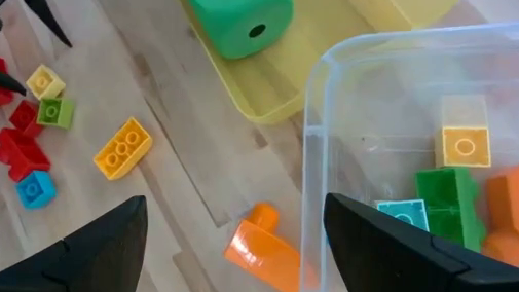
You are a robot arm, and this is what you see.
Which way, left or right, is the correct direction to pan the camera to centre the yellow block @ x=127, y=146?
A. left B. right
A. left
From the camera's view, to sweep the yellow block @ x=127, y=146 away from the gripper, do you sweep to the left?
A. no B. yes
B. yes
An arm moving in from the image's right side grabs the first object it reaches horizontally. Which is it, the smaller blue block @ x=36, y=189 or the orange block @ x=258, y=251?
A. the orange block B. the smaller blue block
A. the orange block
The smaller blue block @ x=36, y=189 sits toward which compass direction, west or east, if this photo was taken with the camera level and looking north?
A. east B. west
B. west
